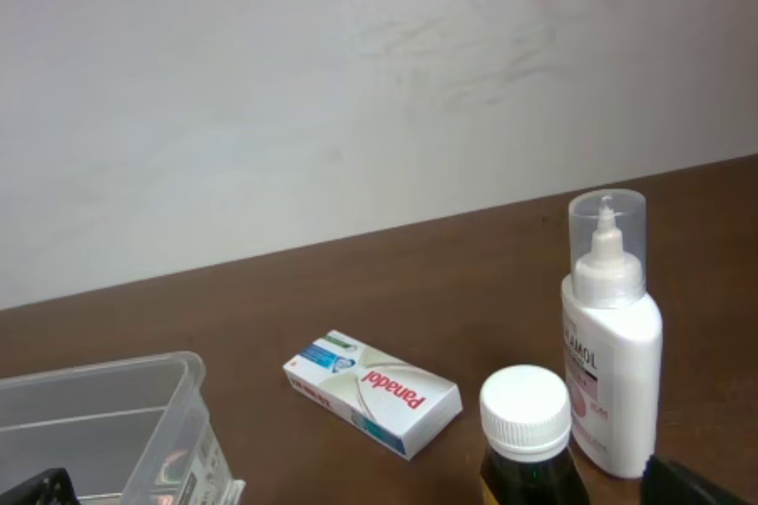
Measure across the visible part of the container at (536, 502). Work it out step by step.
Physical span ~ 3.8 cm
Edge pixels: (482, 491), (582, 480)
Span in pixels = sqrt((582 - 482)**2 + (491 - 480)**2) = 101 px
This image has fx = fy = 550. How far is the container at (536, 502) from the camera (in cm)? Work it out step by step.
Depth = focal length * physical span / span in pixels = 550 * 3.8 / 101 = 20.7 cm
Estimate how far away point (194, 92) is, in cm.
57.4
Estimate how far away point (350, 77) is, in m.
0.556
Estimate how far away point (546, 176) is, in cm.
58.8
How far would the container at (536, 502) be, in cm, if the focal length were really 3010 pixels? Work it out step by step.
Depth = focal length * physical span / span in pixels = 3010 * 3.8 / 101 = 113.2 cm
